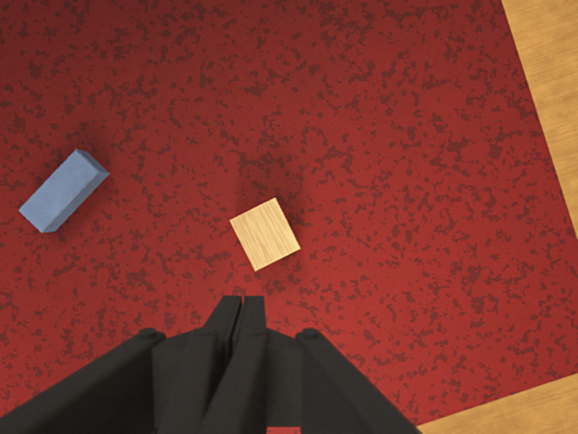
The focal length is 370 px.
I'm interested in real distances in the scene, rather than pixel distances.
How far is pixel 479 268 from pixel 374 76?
222 mm

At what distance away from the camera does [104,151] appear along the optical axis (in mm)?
375

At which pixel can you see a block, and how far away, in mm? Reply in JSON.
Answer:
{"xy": [265, 234], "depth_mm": 344}

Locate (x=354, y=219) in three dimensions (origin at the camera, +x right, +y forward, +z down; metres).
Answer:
(0.067, 0.377, 0.002)

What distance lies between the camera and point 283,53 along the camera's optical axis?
14.68 inches

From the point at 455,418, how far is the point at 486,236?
1057mm

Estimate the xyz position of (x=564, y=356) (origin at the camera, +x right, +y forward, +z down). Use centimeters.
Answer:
(28.3, 38.0, 14.3)

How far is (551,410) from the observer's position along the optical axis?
46.03 inches

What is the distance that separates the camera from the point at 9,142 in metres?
0.38

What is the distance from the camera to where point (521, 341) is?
379 millimetres

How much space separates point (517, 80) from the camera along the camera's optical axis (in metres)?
0.37

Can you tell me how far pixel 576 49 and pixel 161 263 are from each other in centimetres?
139.7

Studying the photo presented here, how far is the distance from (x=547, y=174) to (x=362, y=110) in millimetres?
199

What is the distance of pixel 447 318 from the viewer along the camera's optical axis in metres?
0.38

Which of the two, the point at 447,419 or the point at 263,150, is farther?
the point at 447,419

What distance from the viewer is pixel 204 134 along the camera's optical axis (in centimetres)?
37.5

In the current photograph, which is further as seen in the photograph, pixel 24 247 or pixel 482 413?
pixel 482 413
